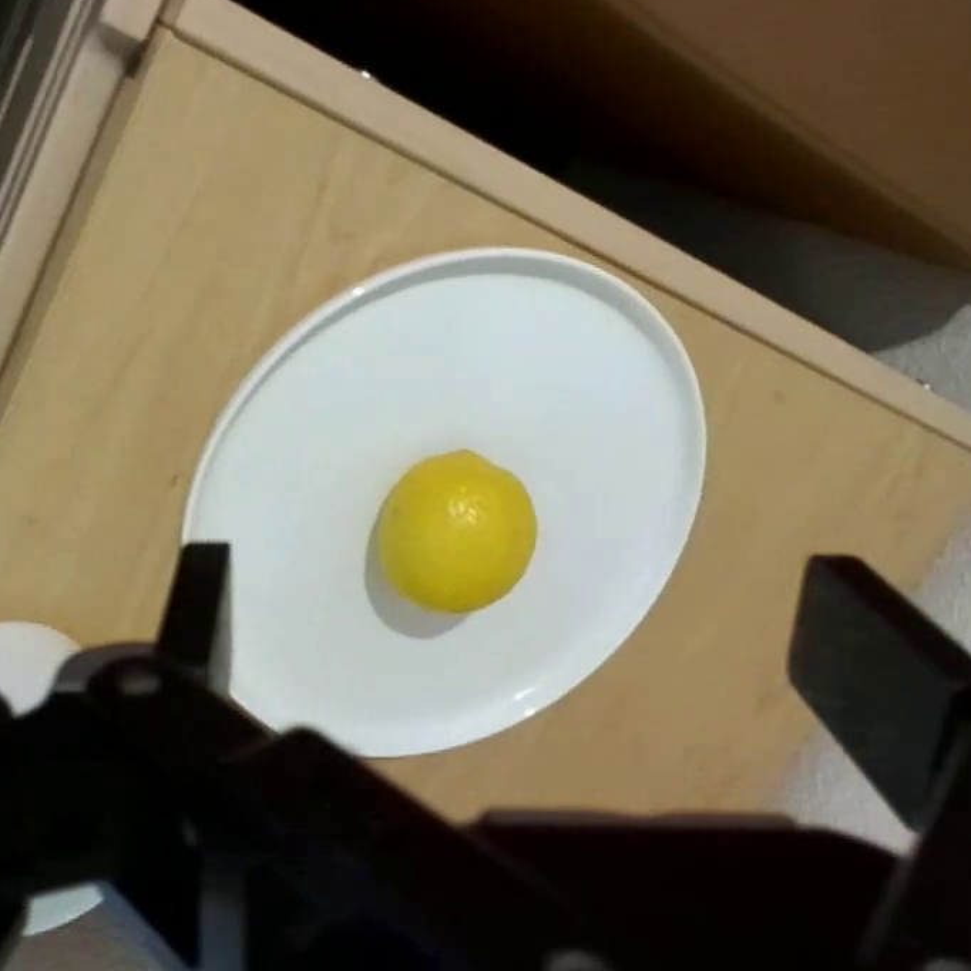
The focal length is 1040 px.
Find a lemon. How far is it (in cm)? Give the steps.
Pixel: (460, 527)
Opposite edges: (417, 602), (493, 466)
Size in the image = sqrt((493 - 417)**2 + (602 - 466)**2) = 156 px
True size ~ 6.9 cm
Distance from the camera = focal length * true size / size in the image = 1040 * 6.9 / 156 = 46.0 cm
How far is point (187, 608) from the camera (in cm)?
13.1
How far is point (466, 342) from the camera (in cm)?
45.5
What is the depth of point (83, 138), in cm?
40.1
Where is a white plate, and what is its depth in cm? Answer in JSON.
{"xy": [491, 353], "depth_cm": 46.1}
